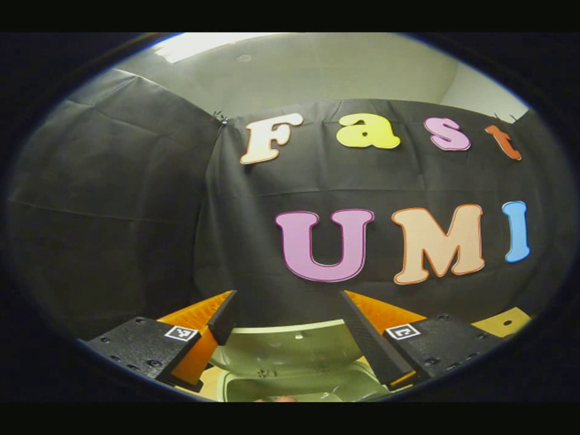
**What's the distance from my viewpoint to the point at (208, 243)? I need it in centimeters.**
I'd estimate 73.1 cm.

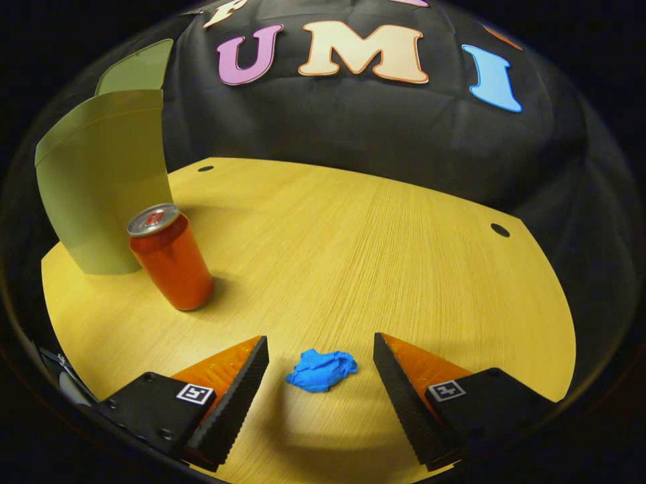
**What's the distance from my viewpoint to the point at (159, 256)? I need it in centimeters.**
I'd estimate 13.7 cm.

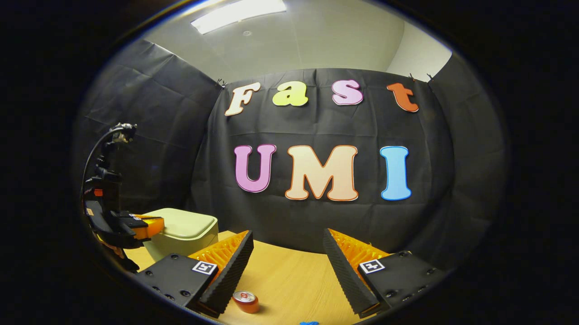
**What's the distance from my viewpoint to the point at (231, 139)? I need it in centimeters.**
I'd estimate 92.0 cm.

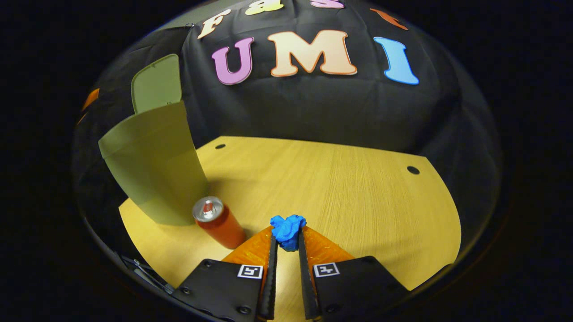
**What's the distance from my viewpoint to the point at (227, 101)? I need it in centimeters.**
I'd estimate 64.0 cm.

